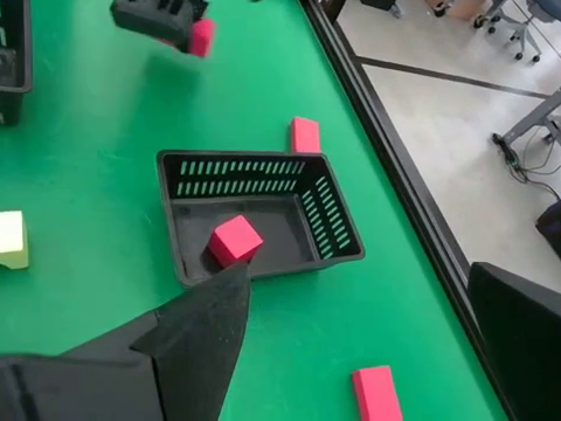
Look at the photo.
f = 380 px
Compared with the pink-red bar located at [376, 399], is the pink-red cube located at [234, 244] further right or left in the photo?
Answer: left
With respect to the picture, does the pink-red bar head down or up to reach the pink-red cube located at [234, 244]?
Answer: up
Assess: does a 0.08 m forward motion of the gripper take the fingertips past the pink-red bar? (Y/N)
Answer: N.
